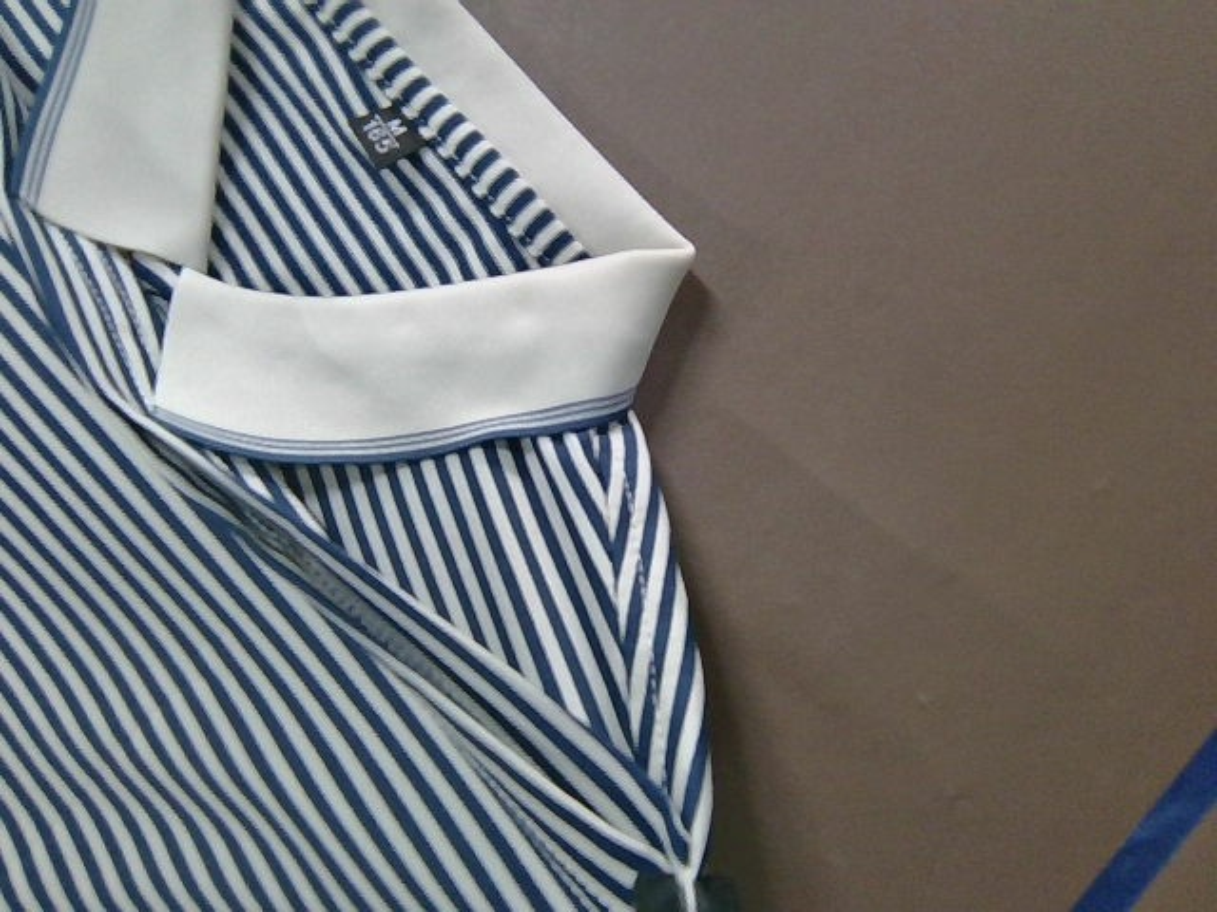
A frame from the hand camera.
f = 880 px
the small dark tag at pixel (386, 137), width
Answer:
1.2 centimetres.
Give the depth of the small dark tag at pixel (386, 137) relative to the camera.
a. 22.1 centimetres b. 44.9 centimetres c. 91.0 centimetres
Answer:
a
